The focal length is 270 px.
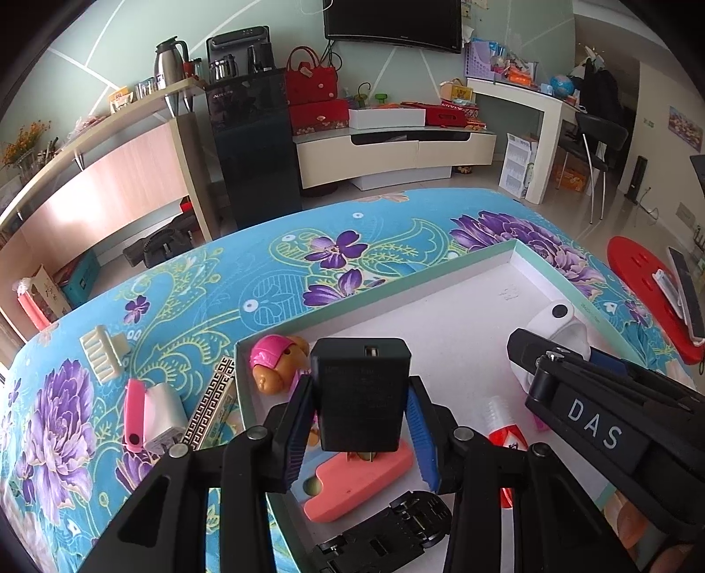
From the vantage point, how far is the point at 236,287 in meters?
0.254

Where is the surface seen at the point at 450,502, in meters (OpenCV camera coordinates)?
(0.056, 0.115, 0.126)

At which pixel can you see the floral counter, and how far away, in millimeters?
(185, 300), 245 millimeters

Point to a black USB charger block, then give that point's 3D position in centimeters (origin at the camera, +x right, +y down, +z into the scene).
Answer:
(362, 399), at (0.2, 3.5, 10.3)

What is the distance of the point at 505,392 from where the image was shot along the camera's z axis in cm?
17.2

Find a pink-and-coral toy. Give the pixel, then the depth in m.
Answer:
(357, 478), 0.126 m

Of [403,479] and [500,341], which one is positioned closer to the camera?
[403,479]

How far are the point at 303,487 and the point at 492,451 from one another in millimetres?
109

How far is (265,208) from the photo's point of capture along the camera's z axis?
1.118 meters

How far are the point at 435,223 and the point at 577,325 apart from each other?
0.770 ft

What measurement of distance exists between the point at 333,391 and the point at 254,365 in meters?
0.083

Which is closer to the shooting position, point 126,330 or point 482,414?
point 482,414

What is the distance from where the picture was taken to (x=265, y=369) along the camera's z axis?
15.9cm

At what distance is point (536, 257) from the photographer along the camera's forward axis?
234 mm

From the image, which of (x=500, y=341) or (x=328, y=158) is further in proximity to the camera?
(x=328, y=158)

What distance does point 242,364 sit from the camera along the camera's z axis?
177 millimetres

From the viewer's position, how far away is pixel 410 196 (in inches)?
14.20

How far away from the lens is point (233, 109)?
74.4 cm

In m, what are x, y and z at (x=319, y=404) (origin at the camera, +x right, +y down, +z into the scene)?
(-0.016, 0.038, 0.105)

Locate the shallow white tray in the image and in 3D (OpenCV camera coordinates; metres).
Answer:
(467, 265), at (0.105, -0.044, 0.240)

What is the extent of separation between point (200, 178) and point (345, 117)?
78.2cm

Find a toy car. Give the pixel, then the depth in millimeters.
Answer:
(388, 529), 102 millimeters
